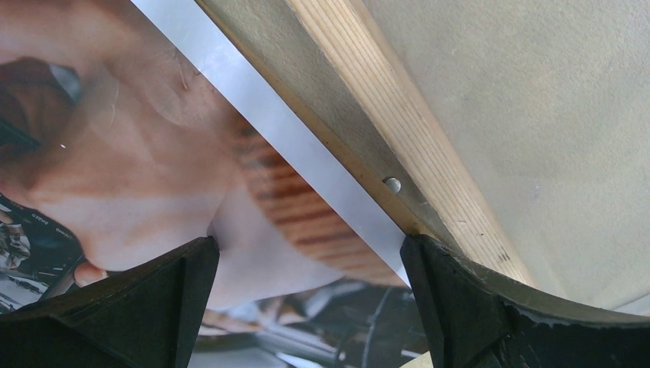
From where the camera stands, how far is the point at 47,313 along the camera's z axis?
0.064m

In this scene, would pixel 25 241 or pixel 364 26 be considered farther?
pixel 25 241

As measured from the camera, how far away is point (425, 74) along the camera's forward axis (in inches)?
4.86

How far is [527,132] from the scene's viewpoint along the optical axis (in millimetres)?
134

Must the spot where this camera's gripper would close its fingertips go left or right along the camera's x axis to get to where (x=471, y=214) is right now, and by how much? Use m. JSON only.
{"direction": "right", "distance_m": 0.063}

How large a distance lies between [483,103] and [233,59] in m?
0.096

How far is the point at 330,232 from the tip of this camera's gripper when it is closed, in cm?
0.9

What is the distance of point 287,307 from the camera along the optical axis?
0.168m

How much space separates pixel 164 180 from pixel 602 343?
0.469 feet

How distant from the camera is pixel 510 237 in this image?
0.155 meters

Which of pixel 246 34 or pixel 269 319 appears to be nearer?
pixel 246 34

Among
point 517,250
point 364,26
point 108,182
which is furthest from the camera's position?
point 517,250

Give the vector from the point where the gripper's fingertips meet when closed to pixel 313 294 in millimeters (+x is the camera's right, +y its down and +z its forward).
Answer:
(0, 29, 16)

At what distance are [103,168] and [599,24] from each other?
19.7 centimetres

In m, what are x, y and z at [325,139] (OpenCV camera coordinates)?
(-0.002, -0.018, 0.129)

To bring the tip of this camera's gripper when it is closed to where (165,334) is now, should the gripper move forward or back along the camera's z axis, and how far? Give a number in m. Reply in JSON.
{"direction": "back", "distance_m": 0.046}

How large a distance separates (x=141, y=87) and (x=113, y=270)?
0.300ft

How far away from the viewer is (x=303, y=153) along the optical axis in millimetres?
131

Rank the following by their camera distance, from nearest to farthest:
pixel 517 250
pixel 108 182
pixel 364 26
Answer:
pixel 364 26, pixel 108 182, pixel 517 250

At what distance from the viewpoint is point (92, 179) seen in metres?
0.136

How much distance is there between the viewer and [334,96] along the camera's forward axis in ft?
0.411

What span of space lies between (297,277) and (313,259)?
0.014 metres

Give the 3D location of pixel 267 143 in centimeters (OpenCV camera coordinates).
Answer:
(-2.4, -1.7, 13.0)

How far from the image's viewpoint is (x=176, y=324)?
11.0cm

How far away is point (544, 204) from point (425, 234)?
5.6 centimetres

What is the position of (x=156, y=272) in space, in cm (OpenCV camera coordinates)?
(-5.2, 2.5, 9.7)

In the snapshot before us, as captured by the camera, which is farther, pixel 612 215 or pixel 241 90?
pixel 612 215
